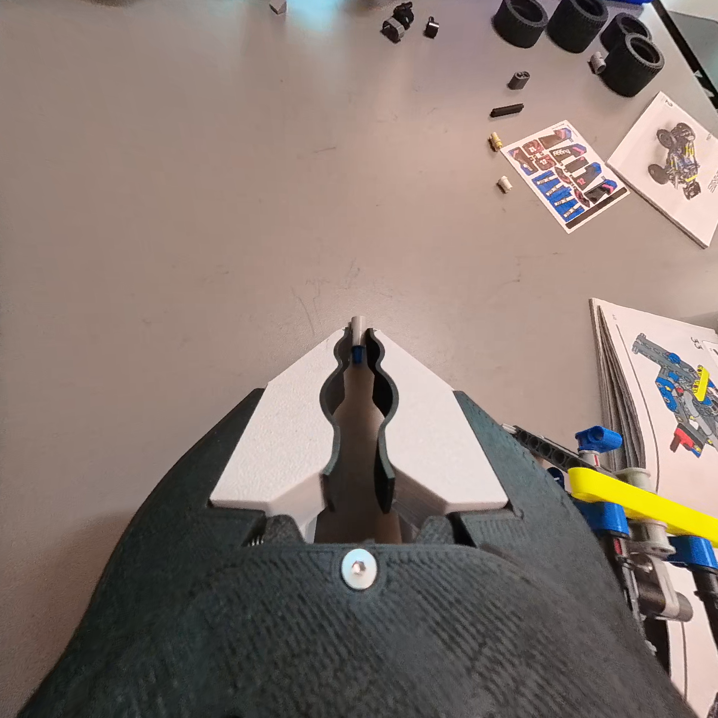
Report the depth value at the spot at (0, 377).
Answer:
Approximately 119 mm.
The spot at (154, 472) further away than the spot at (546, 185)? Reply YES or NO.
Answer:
NO.
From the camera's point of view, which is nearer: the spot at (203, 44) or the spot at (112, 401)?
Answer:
The spot at (112, 401).
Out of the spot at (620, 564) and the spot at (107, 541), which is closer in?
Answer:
The spot at (620, 564).
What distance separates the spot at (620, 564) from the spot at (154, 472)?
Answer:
Approximately 160 mm.
